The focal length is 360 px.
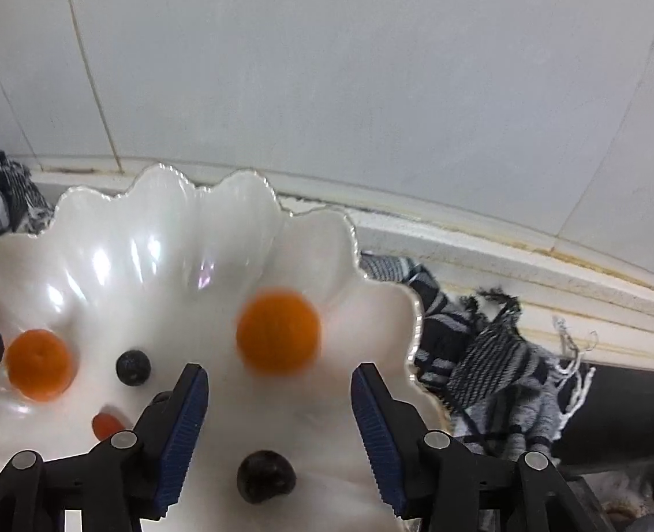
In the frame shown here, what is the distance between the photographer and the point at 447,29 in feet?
0.45

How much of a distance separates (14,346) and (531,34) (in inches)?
13.01

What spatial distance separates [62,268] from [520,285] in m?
0.33

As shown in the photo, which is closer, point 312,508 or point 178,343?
point 312,508

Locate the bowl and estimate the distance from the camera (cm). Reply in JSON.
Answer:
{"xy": [158, 248], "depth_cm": 21.5}

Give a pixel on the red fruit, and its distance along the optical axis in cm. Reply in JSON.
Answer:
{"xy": [107, 424], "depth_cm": 15.4}

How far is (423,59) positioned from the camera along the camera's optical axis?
15.3cm

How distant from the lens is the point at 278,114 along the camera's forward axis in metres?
0.19

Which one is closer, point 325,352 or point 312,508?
point 312,508

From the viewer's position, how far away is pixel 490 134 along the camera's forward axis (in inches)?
7.03

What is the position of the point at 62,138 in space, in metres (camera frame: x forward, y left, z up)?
(0.218, 0.213, 0.109)

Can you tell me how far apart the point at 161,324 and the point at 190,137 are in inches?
4.93

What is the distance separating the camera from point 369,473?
0.15 m

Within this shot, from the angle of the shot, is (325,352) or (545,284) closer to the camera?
(325,352)

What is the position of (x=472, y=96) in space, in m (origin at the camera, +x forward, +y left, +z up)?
(0.163, -0.080, 0.089)

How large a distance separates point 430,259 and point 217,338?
0.15 metres

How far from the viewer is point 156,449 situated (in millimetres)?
68

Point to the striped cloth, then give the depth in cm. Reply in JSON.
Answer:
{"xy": [488, 357], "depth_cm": 19.0}

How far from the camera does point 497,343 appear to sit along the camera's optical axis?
7.73 inches

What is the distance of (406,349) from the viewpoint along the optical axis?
16.2 centimetres
